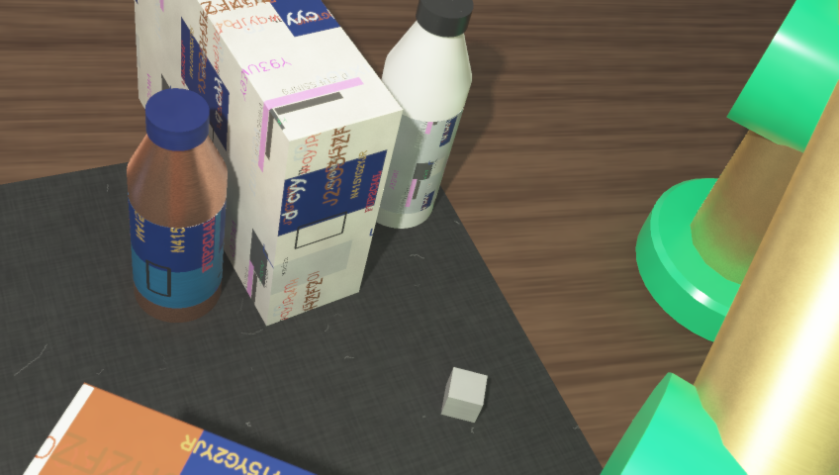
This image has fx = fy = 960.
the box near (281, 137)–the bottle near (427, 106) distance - 12.1cm
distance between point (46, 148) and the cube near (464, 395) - 31.4cm
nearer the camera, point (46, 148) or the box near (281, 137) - the box near (281, 137)
